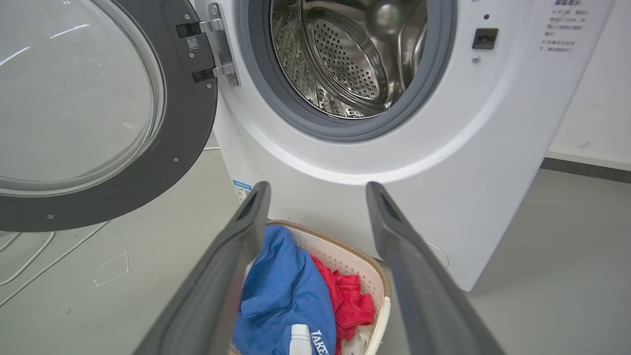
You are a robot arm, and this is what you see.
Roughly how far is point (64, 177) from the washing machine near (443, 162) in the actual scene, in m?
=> 0.571 metres.
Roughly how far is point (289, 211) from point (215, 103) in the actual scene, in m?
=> 0.304 metres.
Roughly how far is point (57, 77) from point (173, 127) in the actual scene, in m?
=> 0.159 metres.
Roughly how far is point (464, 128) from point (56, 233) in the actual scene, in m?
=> 1.197 metres.
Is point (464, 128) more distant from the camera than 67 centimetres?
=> Nope.
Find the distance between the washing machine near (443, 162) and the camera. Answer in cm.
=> 35.0 centimetres.
